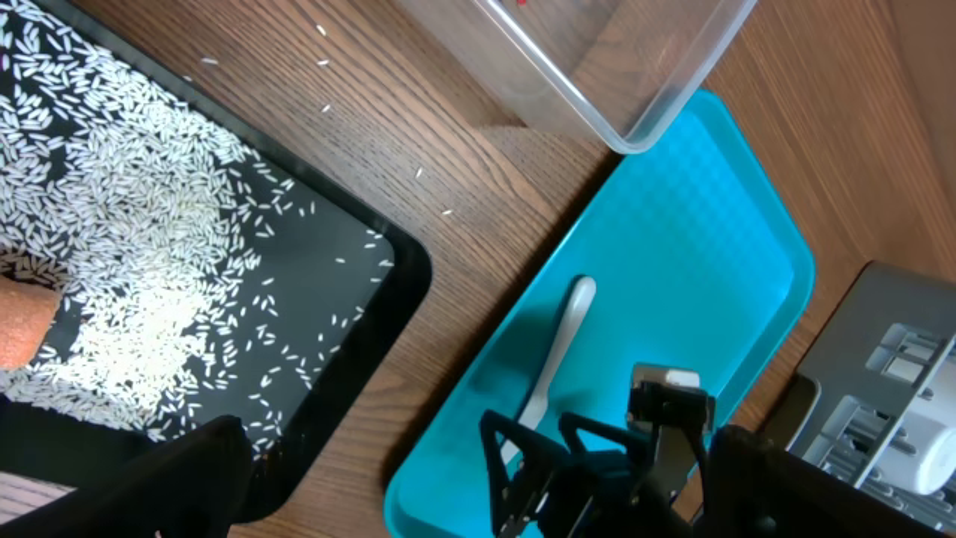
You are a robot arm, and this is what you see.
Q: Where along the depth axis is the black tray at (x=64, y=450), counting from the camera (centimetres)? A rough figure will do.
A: 24
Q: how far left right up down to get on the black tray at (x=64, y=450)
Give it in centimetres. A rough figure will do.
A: left by 20 and down by 11
